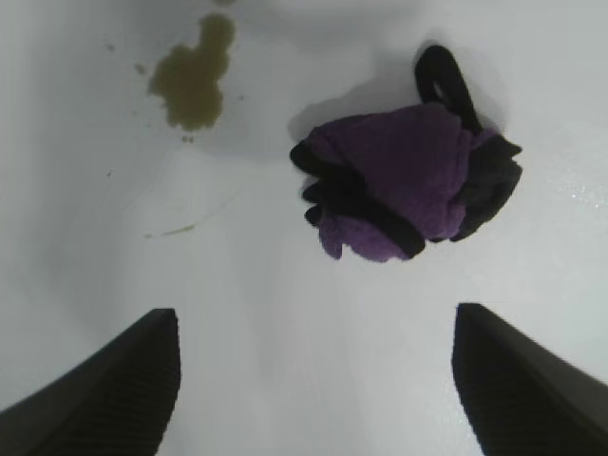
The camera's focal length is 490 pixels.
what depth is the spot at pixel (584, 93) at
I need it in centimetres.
Maybe 20.4 centimetres.
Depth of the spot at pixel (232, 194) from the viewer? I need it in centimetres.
About 24.6 centimetres from the camera.
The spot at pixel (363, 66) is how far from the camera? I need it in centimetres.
That's 21.8 centimetres.
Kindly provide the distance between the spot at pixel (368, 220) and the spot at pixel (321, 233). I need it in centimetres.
That's roughly 2.5 centimetres.
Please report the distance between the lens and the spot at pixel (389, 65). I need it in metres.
It's roughly 0.215 metres from the lens.
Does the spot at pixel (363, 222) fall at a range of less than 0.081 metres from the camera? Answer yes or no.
no
